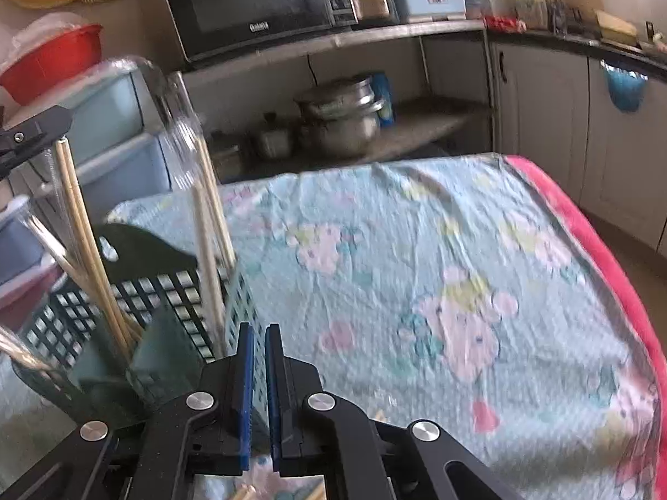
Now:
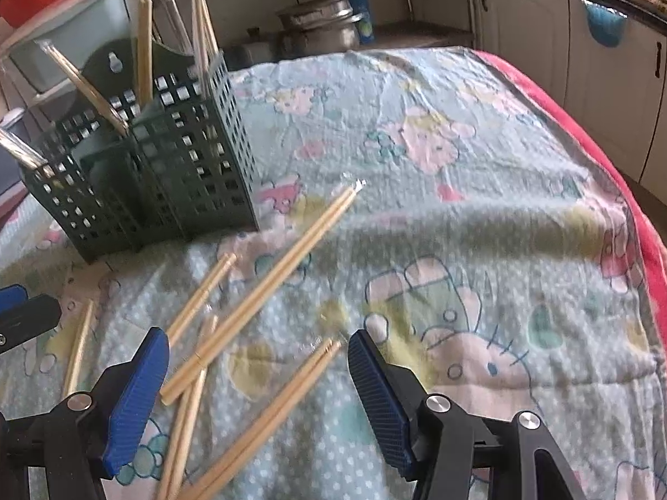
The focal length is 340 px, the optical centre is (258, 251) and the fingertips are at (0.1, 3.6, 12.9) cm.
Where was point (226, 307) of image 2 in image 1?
out of view
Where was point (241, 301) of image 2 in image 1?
out of view
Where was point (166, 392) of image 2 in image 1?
out of view
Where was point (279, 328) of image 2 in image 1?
out of view
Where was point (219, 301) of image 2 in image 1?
out of view
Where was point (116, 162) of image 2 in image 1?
[117, 387]
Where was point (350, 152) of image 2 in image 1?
[382, 346]
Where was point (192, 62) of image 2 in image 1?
[197, 266]
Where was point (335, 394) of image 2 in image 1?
out of view
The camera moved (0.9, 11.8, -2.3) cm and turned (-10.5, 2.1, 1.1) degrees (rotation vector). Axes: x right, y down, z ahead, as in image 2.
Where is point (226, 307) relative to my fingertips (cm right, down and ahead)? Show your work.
Match in image 1: out of view, so can't triangulate
Depth by eye ≈ 21.1 cm
Right of the camera = (x - centre x) · depth / focal length = (226 - 258) · 21.1 / 340 = -2.0 cm
Down from the camera = (y - centre y) · depth / focal length = (307 - 251) · 21.1 / 340 = 3.5 cm
Offset = (right, down, depth) - fingertips = (-2.0, 3.5, 21.1) - (0.1, 3.6, 12.9) = (-2.1, -0.1, 8.2) cm
If I closed now, would that point be between the fingertips? no
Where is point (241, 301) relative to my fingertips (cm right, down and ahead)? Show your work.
Match in image 1: out of view, so can't triangulate
Depth by eye ≈ 21.0 cm
Right of the camera = (x - centre x) · depth / focal length = (241 - 258) · 21.0 / 340 = -1.1 cm
Down from the camera = (y - centre y) · depth / focal length = (301 - 251) · 21.0 / 340 = 3.1 cm
Offset = (right, down, depth) - fingertips = (-1.1, 3.1, 21.0) - (0.1, 3.6, 12.9) = (-1.2, -0.5, 8.1) cm
If I closed now, would that point be between the fingertips? no
